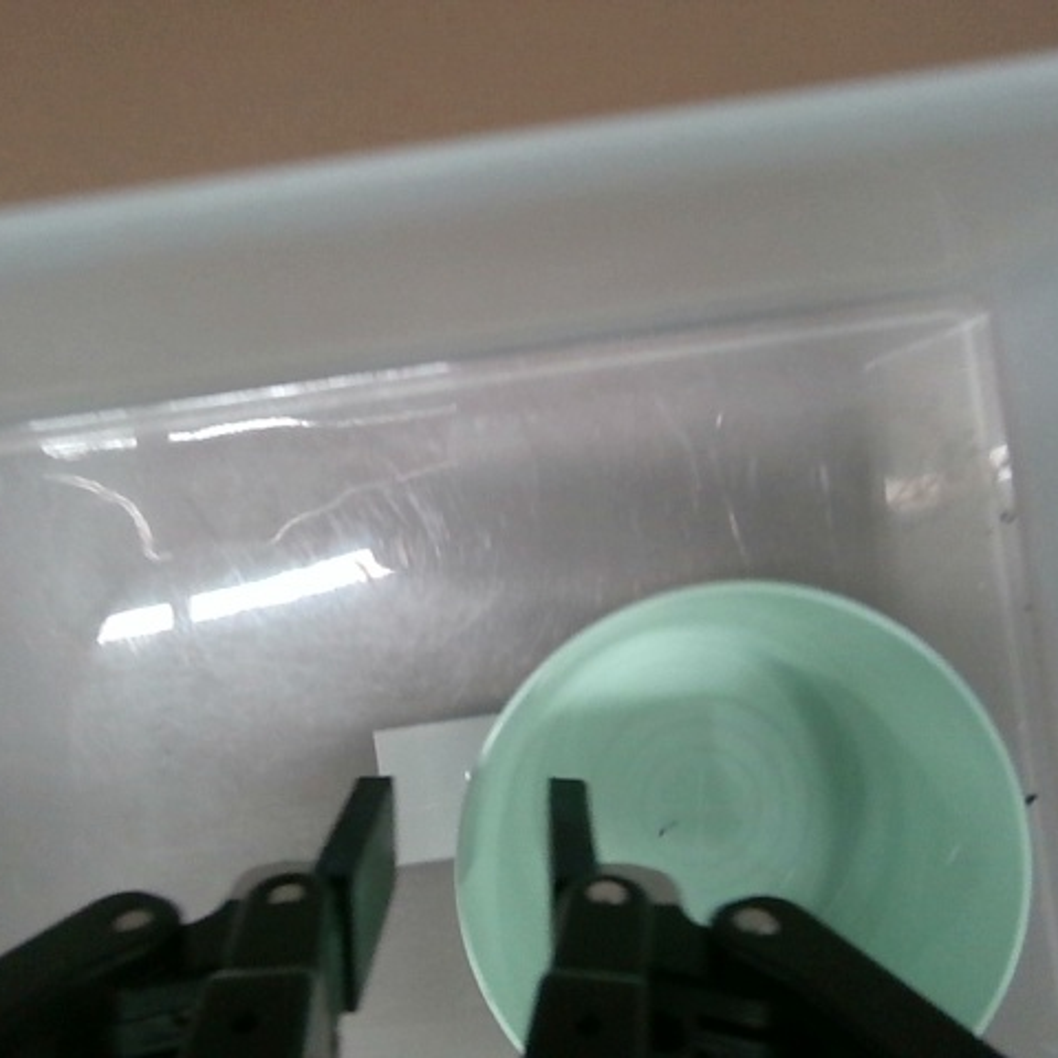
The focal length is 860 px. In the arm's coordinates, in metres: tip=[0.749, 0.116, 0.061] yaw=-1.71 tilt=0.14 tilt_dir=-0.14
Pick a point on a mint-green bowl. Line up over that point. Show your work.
Mint-green bowl: pixel (770, 743)
Where the gripper would land: (475, 818)
Offset right in the picture ≈ 0.076 m
Offset up in the picture ≈ 0.010 m
Picture right, in the arm's axes = (cos(yaw), sin(yaw)) = (cos(-1.71), sin(-1.71)) = (-0.139, -0.990)
Picture up, in the arm's axes = (-sin(yaw), cos(yaw)) = (0.990, -0.139)
Move = offset right * picture right + offset up * picture up = 0.076 * (-0.139, -0.990) + 0.010 * (0.990, -0.139) = (-0.001, -0.077) m
Target = tip + move = (0.749, 0.116) + (-0.001, -0.077) = (0.748, 0.039) m
Distance to move = sqrt((-0.001)^2 + (-0.077)^2) = 0.077 m
Lined up before the move (within 0.02 m)? 0.077 >= 0.02, so no
